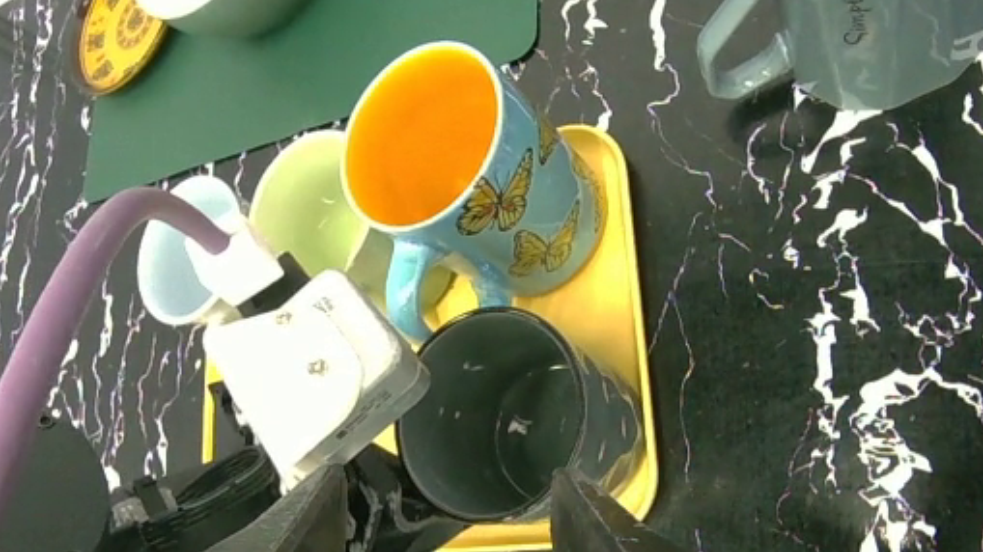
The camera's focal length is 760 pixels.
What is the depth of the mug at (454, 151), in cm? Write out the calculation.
Actual size ~ 12.6 cm
Opposite edges: (413, 49), (512, 296)
Size in pixels = sqrt((512 - 413)**2 + (296 - 49)**2) = 266 px
Depth = focal length * actual size / size in pixels = 760 * 12.6 / 266 = 36.0 cm
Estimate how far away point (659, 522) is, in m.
0.356
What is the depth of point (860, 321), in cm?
32.5
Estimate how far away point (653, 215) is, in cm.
38.4
